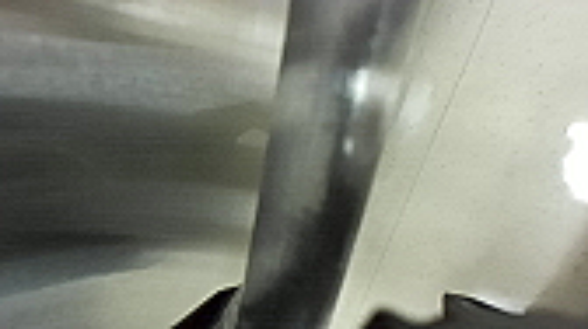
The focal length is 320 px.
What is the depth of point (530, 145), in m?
0.706
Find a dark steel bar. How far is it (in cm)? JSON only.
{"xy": [341, 89], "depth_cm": 8.5}
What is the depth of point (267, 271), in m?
0.102
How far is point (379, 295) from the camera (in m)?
0.863
